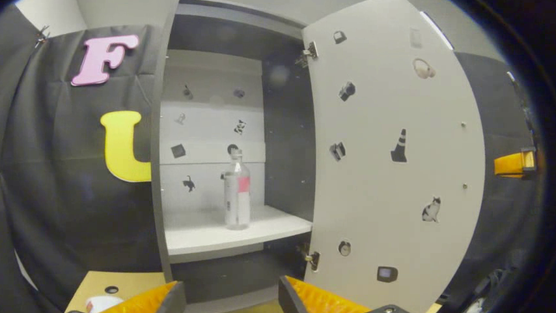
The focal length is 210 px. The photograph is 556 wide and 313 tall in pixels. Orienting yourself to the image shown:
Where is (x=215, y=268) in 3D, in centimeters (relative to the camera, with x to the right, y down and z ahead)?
(-18.4, 40.8, 55.5)

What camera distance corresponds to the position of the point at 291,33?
0.503 meters

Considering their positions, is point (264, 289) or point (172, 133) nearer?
point (264, 289)

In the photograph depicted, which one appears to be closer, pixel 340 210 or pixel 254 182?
pixel 340 210

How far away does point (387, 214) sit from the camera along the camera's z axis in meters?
0.341

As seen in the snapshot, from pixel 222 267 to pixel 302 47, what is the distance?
0.816 metres

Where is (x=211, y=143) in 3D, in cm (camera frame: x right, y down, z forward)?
(-21.6, -5.0, 65.4)

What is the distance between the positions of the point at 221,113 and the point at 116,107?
44.6 cm

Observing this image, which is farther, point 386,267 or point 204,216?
point 204,216

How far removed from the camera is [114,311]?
0.056 metres

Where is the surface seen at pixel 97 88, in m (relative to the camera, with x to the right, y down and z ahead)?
(-0.710, -0.359, 0.577)

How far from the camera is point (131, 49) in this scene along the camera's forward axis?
2.187ft

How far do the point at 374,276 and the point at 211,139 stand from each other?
0.634 m

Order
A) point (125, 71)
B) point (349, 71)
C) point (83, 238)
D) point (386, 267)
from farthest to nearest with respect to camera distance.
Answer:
point (125, 71) > point (83, 238) > point (349, 71) > point (386, 267)

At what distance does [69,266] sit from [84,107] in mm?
792

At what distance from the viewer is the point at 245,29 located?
0.464 metres

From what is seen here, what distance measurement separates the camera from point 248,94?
0.739 metres

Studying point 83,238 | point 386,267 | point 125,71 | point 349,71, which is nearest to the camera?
point 386,267

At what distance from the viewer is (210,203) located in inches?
25.56

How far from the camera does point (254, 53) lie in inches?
26.61

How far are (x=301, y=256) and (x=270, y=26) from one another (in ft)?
2.401

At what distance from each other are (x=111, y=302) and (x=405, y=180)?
29.61 inches

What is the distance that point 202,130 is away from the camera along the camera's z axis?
640 mm
